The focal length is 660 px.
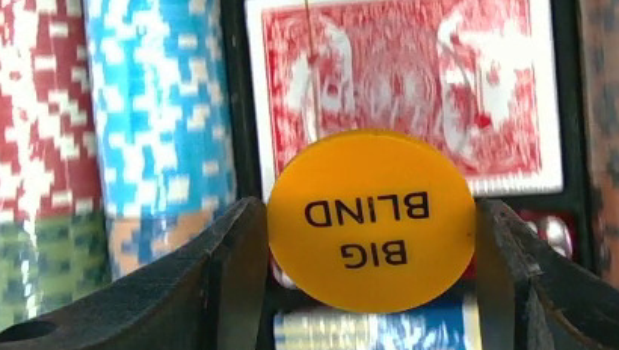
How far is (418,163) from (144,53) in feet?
0.295

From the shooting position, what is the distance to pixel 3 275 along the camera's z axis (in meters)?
0.208

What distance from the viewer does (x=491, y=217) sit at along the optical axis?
0.411ft

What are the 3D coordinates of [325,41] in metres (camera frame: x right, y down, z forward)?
(0.005, -0.040, 0.194)

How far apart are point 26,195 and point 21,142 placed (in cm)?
1.5

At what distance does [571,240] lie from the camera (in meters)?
0.180

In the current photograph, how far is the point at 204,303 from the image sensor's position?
97mm

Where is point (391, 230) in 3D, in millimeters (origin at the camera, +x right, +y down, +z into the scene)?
(19, 12, 147)

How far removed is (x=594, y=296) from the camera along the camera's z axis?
3.34 inches

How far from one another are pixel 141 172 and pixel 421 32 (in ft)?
0.292

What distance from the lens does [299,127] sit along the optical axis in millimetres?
199

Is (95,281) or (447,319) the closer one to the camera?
(447,319)

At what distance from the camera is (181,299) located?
92 mm

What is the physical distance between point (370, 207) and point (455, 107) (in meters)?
0.056

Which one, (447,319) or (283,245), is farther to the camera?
(447,319)

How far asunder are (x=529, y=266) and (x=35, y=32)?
163 millimetres

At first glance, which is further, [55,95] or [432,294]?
[55,95]

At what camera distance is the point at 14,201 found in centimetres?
20.5

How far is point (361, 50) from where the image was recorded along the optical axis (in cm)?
19.1

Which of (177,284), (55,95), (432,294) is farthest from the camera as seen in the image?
(55,95)

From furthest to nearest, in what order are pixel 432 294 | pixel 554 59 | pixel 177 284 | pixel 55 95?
pixel 55 95 → pixel 554 59 → pixel 432 294 → pixel 177 284

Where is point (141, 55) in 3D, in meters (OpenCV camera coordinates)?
(-0.046, -0.034, 0.189)

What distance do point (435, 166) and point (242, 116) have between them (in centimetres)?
8.1
